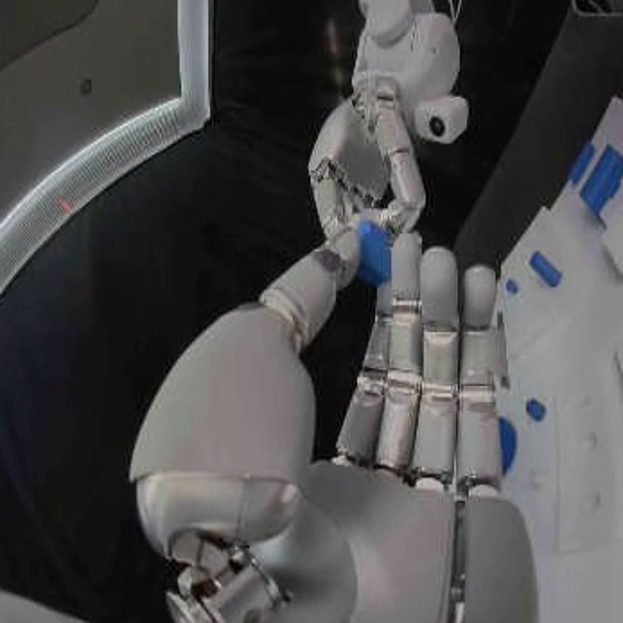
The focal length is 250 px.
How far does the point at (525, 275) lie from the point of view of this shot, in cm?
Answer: About 23.8 centimeters
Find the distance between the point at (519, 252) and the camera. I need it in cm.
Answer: About 26.4 centimeters
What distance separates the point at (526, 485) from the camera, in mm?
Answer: About 139 millimeters
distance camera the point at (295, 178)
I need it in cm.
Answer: About 111.1 centimeters
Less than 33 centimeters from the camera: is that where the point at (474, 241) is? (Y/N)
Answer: N
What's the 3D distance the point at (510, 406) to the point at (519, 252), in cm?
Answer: About 18.2 centimeters
